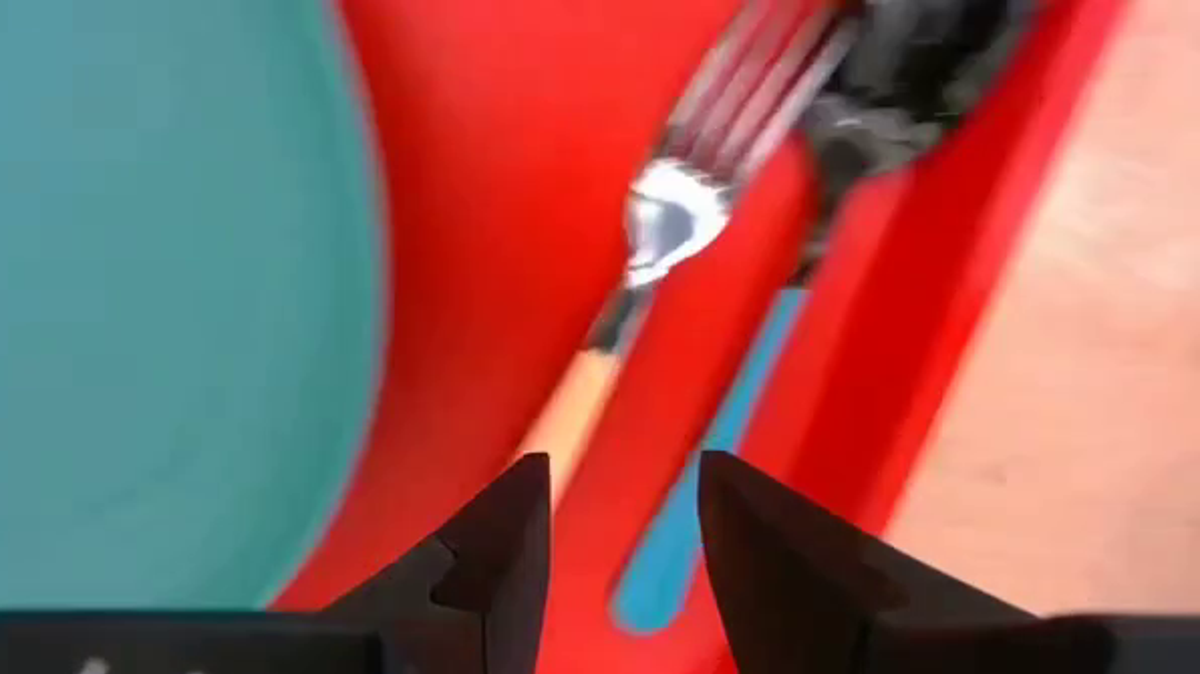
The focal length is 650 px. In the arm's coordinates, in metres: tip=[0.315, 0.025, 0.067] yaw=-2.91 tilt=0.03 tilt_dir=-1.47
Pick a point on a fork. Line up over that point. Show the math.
Fork: at (607, 363)
Spot straight below the gripper: (599, 363)
Error right in the image ≈ 0.002 m
Error up in the image ≈ 0.001 m
Image right, in the arm's axes = (cos(yaw), sin(yaw)) = (cos(-2.91), sin(-2.91)) = (-0.973, -0.230)
Image up, in the arm's axes = (-sin(yaw), cos(yaw)) = (0.230, -0.973)
Move = error right · image right + error up · image up = 0.002 · (-0.973, -0.230) + 0.001 · (0.230, -0.973) = (-0.002, -0.001) m
New position = tip + move = (0.315, 0.025) + (-0.002, -0.001) = (0.313, 0.024) m
Distance to move = √((-0.002)² + (-0.001)²) = 0.002 m
Lined up to begin with (within 0.02 m)? 0.002 < 0.02, so yes
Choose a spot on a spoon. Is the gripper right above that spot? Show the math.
Spoon: at (665, 560)
Spot straight below the gripper: (599, 363)
Error right in the image ≈ 0.022 m
Error up in the image ≈ -0.063 m
Image right, in the arm's axes = (cos(yaw), sin(yaw)) = (cos(-2.91), sin(-2.91)) = (-0.973, -0.230)
Image up, in the arm's axes = (-sin(yaw), cos(yaw)) = (0.230, -0.973)
Move = error right · image right + error up · image up = 0.022 · (-0.973, -0.230) + (-0.063) · (0.230, -0.973) = (-0.036, 0.056) m
New position = tip + move = (0.315, 0.025) + (-0.036, 0.056) = (0.279, 0.081) m
Distance to move = √((-0.036)² + 0.056²) = 0.067 m
Lined up (within 0.02 m)? 0.067 ≥ 0.02, so no
